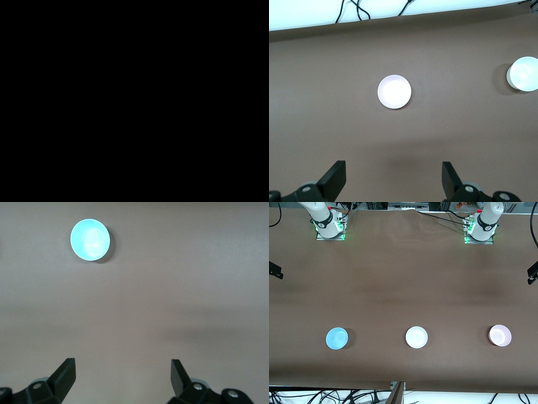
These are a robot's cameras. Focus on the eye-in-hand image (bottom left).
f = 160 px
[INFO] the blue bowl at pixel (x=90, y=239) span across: 121 mm
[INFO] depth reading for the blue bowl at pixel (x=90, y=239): 523 mm
